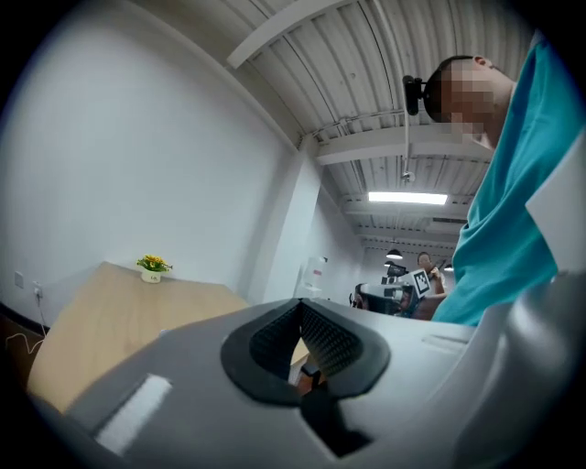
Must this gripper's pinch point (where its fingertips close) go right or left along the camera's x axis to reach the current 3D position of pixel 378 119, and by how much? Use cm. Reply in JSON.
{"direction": "right", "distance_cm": 96.6}

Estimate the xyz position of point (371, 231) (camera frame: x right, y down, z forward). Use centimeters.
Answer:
(246.8, -6.6, 409.1)

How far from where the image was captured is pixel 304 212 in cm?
161.7

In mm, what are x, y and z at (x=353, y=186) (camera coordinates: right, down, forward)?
(1210, -952, 2595)

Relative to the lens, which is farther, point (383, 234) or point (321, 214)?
point (383, 234)

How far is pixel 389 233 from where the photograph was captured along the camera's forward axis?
12.346 ft

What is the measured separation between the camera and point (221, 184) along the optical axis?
1.026m

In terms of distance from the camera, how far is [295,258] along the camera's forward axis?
1.561 meters

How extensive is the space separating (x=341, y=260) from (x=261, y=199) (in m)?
2.772

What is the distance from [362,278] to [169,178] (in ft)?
16.787

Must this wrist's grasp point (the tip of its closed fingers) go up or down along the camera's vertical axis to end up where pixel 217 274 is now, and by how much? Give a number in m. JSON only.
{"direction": "down", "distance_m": 0.306}

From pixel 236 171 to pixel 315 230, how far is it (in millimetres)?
1564

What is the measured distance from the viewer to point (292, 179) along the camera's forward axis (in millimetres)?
1522

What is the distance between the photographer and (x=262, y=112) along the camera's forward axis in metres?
1.131

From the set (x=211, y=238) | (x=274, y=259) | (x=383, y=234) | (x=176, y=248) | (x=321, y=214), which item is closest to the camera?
(x=176, y=248)

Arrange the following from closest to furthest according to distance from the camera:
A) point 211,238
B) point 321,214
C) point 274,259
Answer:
point 211,238, point 274,259, point 321,214

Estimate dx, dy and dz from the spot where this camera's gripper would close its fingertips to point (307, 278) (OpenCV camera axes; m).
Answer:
(0.168, 0.550, 1.699)

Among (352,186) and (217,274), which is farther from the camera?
(352,186)

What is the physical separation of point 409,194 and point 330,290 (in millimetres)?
2572

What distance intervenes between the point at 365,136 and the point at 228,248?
197.0cm

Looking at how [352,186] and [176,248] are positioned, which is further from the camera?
[352,186]

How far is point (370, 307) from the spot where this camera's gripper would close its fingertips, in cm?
25.9

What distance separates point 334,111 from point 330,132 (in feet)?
1.086

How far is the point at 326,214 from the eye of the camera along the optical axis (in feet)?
8.437

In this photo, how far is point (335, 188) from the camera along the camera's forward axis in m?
2.721

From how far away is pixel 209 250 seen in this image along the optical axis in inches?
40.19

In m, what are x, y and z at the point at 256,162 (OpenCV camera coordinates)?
(-0.371, -0.705, 1.264)
